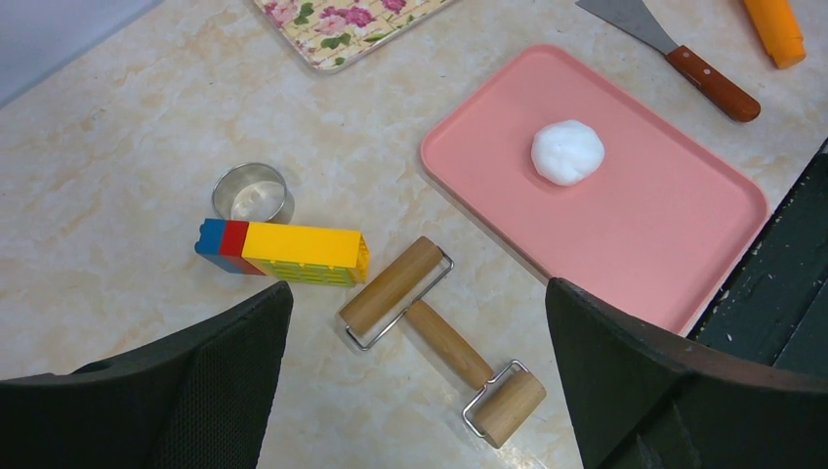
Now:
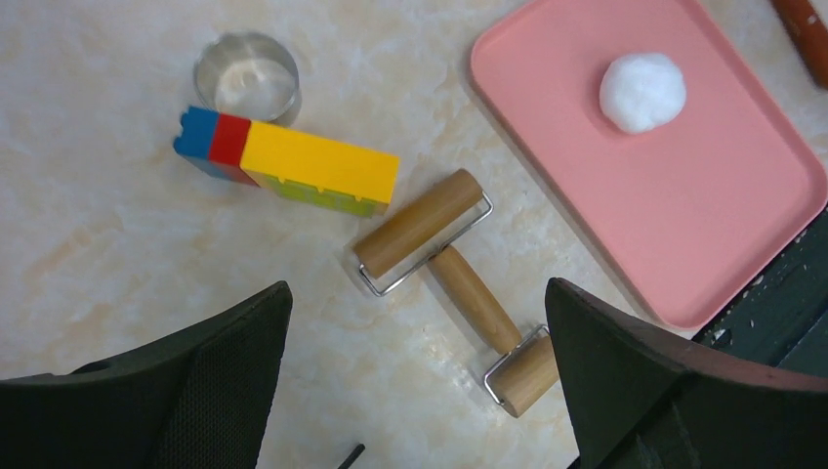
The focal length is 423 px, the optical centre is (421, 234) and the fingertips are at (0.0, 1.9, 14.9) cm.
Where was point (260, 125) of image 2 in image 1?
[255, 224]
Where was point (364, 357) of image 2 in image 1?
[359, 408]
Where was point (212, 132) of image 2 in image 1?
[221, 234]
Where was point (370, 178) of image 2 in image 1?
[339, 249]
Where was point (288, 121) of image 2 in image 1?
[283, 221]
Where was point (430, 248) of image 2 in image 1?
[405, 305]
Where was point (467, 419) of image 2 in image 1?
[458, 460]
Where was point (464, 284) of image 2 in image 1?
[432, 329]
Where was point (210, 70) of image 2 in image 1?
[225, 194]
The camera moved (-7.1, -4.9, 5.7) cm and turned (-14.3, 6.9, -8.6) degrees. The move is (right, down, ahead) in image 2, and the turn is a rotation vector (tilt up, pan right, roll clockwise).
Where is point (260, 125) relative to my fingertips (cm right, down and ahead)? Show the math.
Match in image 1: (255, 224)
Lens distortion: small
With the camera's turn undone = (255, 224) rotated by (14.3, -6.9, 8.6) degrees = (195, 80)
Shift in x = 195 - 260 = -65 px
Pixels from centre = 195 - 421 = -226 px
Depth = (focal length · move right - pixels from centre · move ahead) / shift = (423 · (-7.1) - (-226) · 5.7) / (-65) = (-3003.3 - (-1288.2)) / (-65) = -1715.1 / (-65) = 26.4 cm
Right of the camera = (x - centre x) · depth / focal length = (260 - 421) · 26.4 / 423 = -10.0 cm
Down from the camera = (y - centre y) · depth / focal length = (125 - 234) · 26.4 / 423 = -6.8 cm
Offset = (right, down, depth) - fingertips = (-10.0, -6.8, 26.4) - (0.0, 1.9, 14.9) = (-10.0, -8.7, 11.5) cm
Between the fingers? no
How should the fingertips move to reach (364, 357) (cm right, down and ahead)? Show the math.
Match in image 1: (359, 408)
Lens distortion: small
With the camera's turn undone = (359, 408) rotated by (14.3, -6.9, 8.6) degrees = (295, 283)
Shift in y = 283 - 357 = -74 px
Pixels from centre = 283 - 234 = 49 px
Depth = (focal length · move down - pixels from centre · move ahead) / shift = (423 · (-4.9) - 49 · 5.7) / (-74) = (-2072.7 - 279.3) / (-74) = -2352 / (-74) = 31.8 cm
Right of the camera = (x - centre x) · depth / focal length = (364 - 421) · 31.8 / 423 = -4.3 cm
Down from the camera = (y - centre y) · depth / focal length = (357 - 234) · 31.8 / 423 = 9.2 cm
Offset = (right, down, depth) - fingertips = (-4.3, 9.2, 31.8) - (0.0, 1.9, 14.9) = (-4.3, 7.3, 16.9) cm
Between the fingers? no
